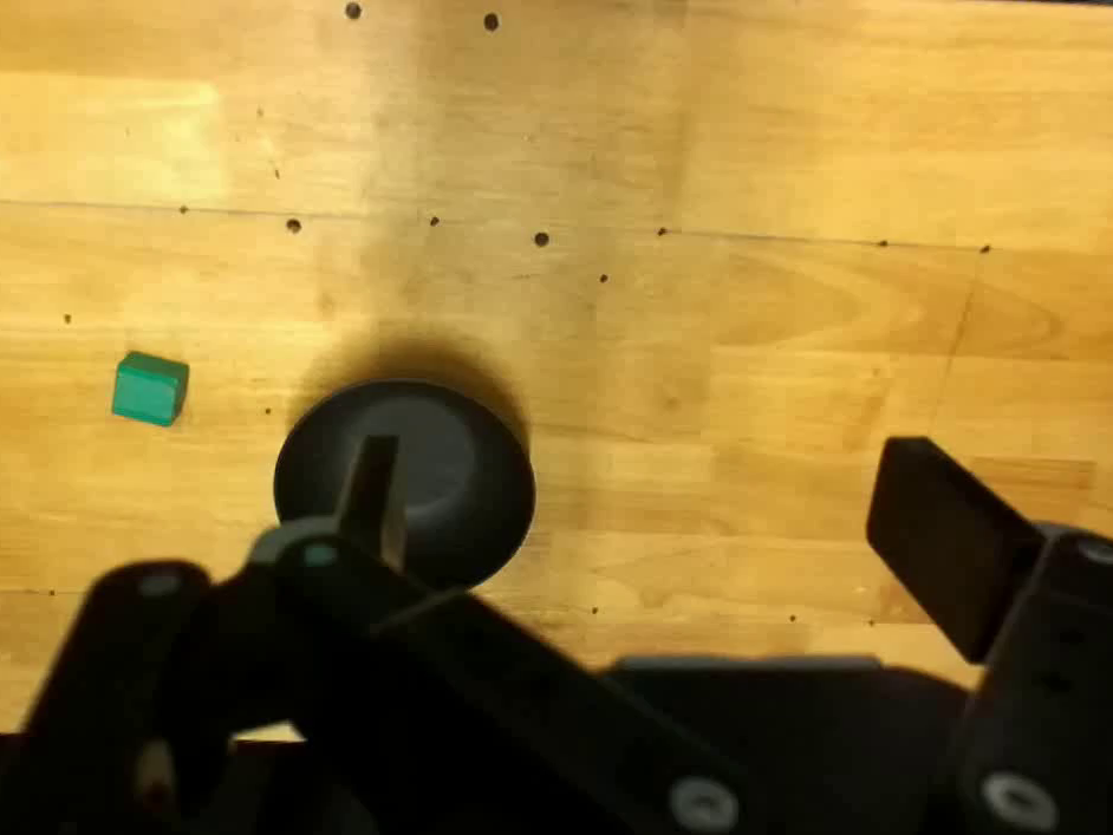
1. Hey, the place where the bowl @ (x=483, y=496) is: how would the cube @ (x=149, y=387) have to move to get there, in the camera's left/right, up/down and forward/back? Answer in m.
Right: 0.182 m; down: 0.062 m; forward: 0.035 m.
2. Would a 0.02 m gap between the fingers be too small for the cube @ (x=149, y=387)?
Yes.
